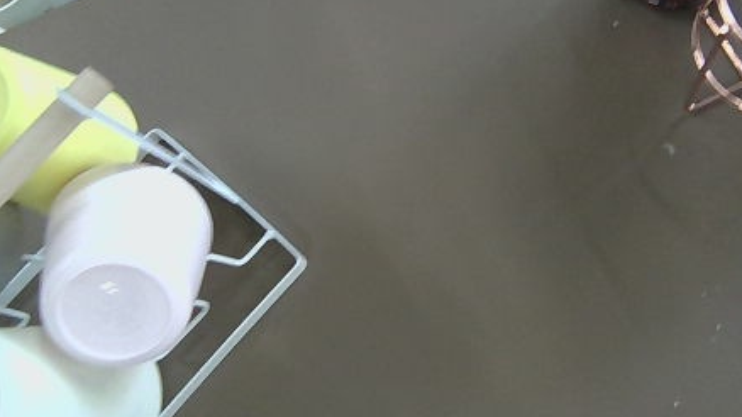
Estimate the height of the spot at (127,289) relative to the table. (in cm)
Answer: 15.9
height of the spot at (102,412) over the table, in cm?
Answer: 12.1
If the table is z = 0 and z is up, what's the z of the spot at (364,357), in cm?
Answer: 0.0
